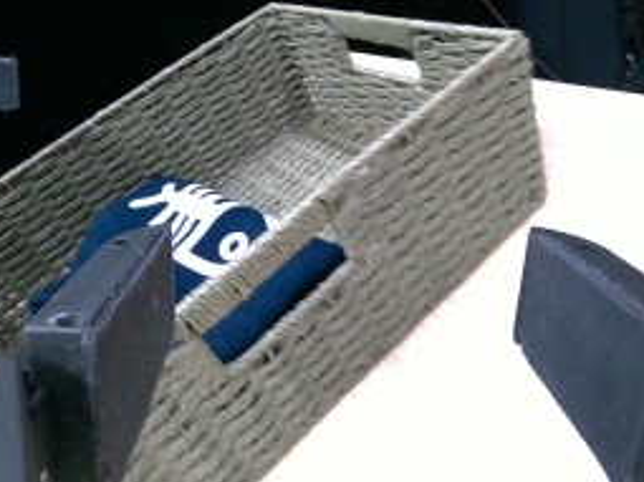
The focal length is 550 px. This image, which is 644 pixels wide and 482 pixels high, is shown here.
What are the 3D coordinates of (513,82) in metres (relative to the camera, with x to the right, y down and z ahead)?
(0.107, -0.089, 0.309)

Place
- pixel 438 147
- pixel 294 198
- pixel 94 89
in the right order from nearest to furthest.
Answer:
pixel 438 147 → pixel 294 198 → pixel 94 89

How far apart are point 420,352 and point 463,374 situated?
2.8cm

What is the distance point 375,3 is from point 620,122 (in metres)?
1.080

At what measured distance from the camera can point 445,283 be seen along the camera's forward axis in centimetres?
33.1

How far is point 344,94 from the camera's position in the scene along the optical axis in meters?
0.481

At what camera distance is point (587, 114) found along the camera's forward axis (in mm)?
421

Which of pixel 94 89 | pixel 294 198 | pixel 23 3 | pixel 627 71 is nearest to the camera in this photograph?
pixel 294 198

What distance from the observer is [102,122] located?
42.0 centimetres

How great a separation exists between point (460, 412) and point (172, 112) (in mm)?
325

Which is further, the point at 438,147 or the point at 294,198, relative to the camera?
the point at 294,198

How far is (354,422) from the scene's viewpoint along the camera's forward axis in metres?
0.300

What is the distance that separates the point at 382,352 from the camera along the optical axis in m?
0.319

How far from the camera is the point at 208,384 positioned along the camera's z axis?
24.9cm

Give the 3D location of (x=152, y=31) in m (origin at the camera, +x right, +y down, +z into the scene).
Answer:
(-0.335, -0.416, 1.054)

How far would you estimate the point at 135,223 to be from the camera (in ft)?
1.332

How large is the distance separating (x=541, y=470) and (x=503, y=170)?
0.536 feet

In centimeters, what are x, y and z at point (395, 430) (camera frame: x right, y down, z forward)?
(3.7, 9.8, 29.0)

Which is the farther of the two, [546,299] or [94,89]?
[94,89]

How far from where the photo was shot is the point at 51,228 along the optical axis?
422 mm

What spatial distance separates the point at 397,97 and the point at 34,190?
288mm

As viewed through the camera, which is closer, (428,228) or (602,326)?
(602,326)

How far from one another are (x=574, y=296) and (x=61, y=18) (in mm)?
1080
